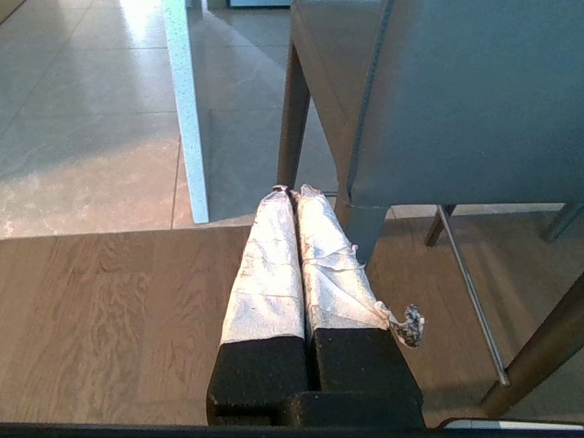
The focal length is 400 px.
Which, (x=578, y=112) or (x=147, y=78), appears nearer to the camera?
(x=578, y=112)

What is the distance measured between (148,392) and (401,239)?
70.0 cm

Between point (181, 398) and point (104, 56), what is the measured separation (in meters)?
1.57

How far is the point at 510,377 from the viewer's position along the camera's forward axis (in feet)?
2.20

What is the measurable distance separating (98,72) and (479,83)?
5.576 feet

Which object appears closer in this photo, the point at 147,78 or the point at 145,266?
the point at 145,266

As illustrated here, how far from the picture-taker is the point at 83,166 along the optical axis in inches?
45.32

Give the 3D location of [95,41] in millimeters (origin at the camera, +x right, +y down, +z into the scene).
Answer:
(-941, -852, 1802)

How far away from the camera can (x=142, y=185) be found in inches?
44.08

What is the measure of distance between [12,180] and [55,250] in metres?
0.34

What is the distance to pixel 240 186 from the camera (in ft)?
3.75

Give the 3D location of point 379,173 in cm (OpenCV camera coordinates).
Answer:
(6.9, -3.6, 32.0)

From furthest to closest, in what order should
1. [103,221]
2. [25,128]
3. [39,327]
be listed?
[25,128], [103,221], [39,327]

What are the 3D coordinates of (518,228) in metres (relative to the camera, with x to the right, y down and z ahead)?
(0.610, 0.026, 1.118)

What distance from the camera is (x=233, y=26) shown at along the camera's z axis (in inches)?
78.56

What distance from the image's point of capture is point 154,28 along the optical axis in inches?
75.71

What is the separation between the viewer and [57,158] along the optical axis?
1.17m

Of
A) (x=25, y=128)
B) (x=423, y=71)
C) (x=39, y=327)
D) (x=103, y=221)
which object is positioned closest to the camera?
(x=423, y=71)

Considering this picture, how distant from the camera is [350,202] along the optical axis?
34.4 centimetres

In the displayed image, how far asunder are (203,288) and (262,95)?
0.89m

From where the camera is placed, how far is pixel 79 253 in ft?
3.03

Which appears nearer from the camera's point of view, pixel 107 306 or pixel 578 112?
pixel 578 112

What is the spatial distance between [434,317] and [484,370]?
138 mm
